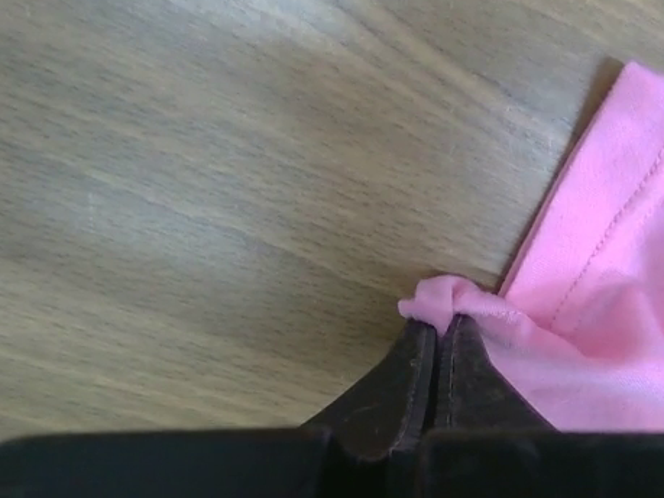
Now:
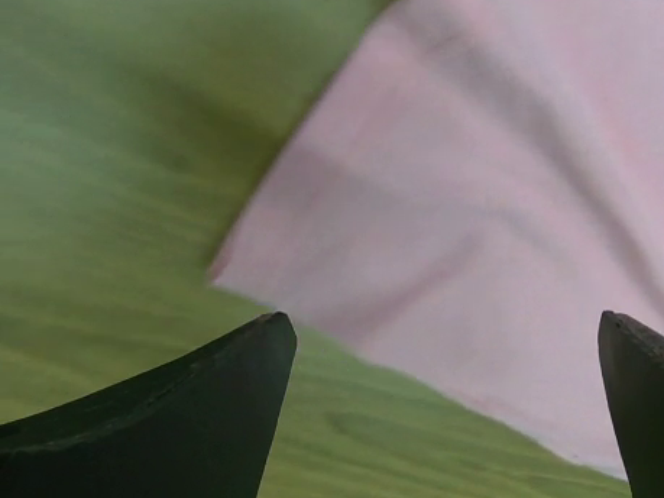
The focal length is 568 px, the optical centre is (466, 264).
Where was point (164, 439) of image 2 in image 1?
on the gripper
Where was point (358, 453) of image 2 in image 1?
out of view
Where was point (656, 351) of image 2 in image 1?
on the gripper
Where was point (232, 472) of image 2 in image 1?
on the gripper
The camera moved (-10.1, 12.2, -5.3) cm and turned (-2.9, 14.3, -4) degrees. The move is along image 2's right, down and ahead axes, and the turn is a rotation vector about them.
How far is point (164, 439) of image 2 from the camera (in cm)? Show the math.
In image 1: it moves with the camera, so can't triangulate
Depth by eye ≈ 8.9 cm
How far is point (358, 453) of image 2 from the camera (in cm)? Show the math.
In image 1: out of view, so can't triangulate
Depth by eye ≈ 24.0 cm
